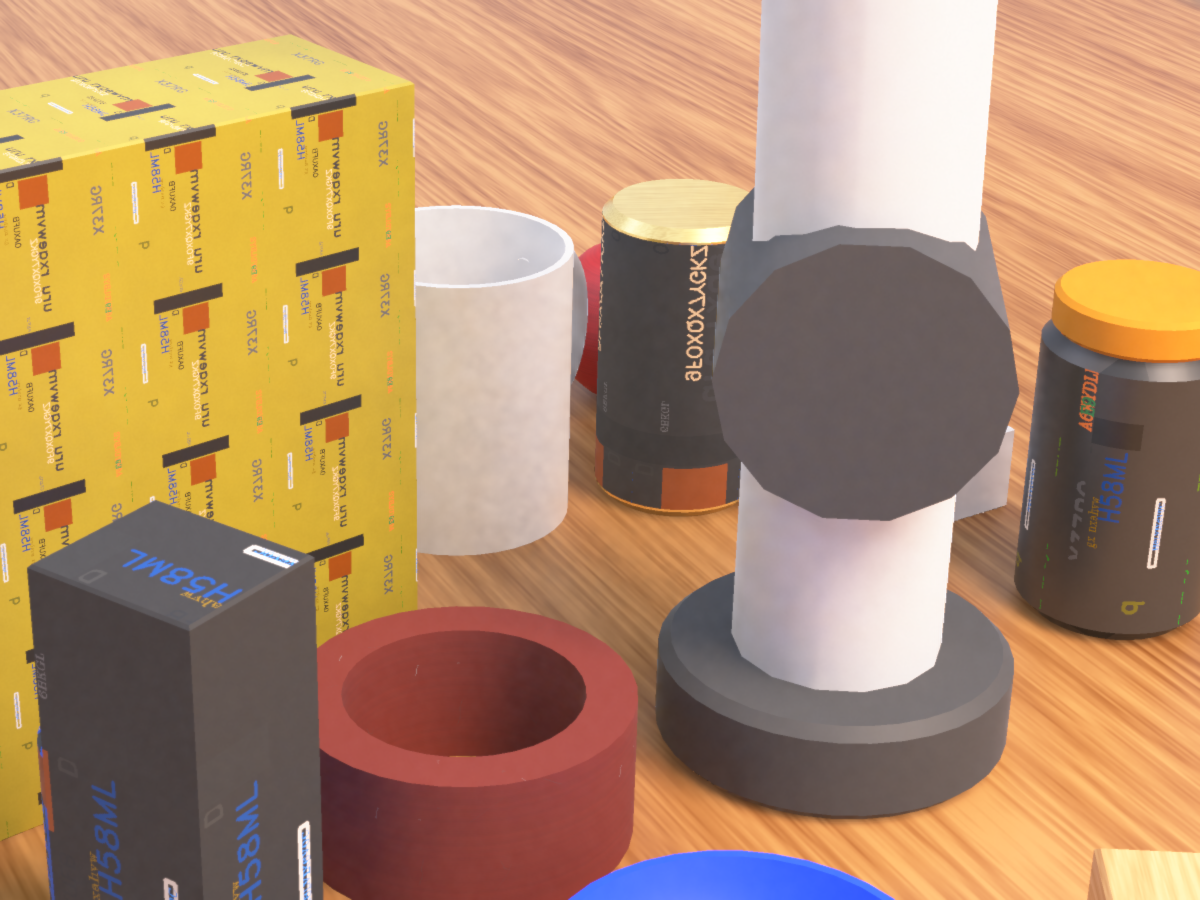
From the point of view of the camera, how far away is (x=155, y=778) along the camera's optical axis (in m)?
0.533

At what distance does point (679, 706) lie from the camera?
2.625ft

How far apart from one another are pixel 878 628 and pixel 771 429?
0.086m

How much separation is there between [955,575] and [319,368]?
0.935ft

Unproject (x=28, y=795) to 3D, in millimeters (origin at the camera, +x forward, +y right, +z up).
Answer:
(762, -178, -108)

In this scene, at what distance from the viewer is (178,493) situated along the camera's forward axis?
0.760 metres

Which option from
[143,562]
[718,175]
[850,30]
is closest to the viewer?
[143,562]

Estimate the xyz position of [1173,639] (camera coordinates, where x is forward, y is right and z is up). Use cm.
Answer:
(89.7, 21.1, -7.0)

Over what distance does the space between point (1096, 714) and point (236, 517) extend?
304 millimetres

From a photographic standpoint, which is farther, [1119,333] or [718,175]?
[718,175]

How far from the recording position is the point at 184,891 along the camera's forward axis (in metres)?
0.541

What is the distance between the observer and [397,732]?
800 mm

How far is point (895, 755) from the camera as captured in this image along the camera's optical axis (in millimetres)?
772

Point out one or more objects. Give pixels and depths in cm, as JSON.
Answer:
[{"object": "jar", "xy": [1115, 454], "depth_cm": 85.9}]

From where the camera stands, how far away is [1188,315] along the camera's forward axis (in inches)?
33.36

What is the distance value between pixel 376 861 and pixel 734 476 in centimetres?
29.6

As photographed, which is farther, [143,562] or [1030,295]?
[1030,295]

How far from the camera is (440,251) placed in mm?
979
